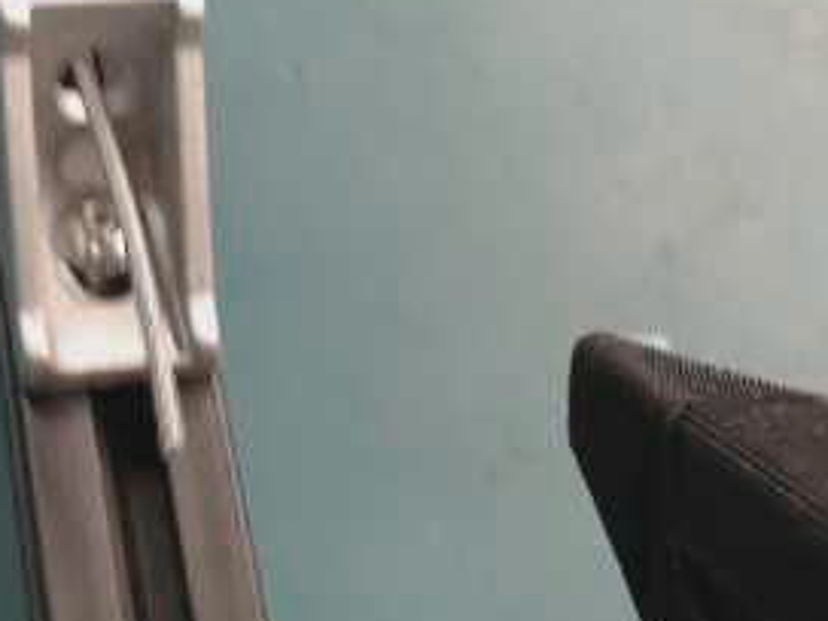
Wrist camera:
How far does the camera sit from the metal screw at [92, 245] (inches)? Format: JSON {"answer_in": 7.3}
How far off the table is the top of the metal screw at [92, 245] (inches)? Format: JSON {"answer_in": 1.6}
